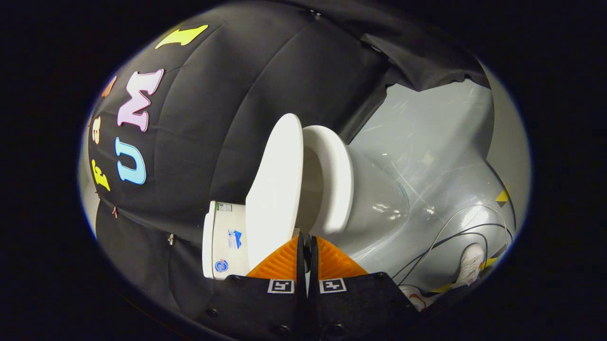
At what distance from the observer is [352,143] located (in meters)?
0.781

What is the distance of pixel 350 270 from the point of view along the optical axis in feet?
0.269

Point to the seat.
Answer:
(334,179)

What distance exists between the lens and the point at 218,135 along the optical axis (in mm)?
591

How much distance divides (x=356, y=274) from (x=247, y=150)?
0.722 metres

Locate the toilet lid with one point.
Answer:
[275,190]

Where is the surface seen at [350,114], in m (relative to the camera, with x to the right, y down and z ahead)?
(0.218, -0.366, 0.714)

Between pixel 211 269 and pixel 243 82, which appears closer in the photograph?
pixel 211 269

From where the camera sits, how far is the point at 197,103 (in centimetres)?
45.2

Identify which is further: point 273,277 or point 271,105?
point 271,105

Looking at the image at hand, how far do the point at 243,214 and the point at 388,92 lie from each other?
101.5 cm

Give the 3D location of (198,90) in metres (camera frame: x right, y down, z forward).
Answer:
(-0.443, -0.402, 0.414)

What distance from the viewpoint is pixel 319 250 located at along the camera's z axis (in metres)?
0.113

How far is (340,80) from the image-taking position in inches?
22.46

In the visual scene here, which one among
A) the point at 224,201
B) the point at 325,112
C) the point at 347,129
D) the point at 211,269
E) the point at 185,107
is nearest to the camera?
the point at 211,269

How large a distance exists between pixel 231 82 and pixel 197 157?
0.433 meters

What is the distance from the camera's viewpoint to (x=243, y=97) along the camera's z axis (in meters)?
0.514

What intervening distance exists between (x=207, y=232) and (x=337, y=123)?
2.615ft

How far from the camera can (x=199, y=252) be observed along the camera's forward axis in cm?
91.1
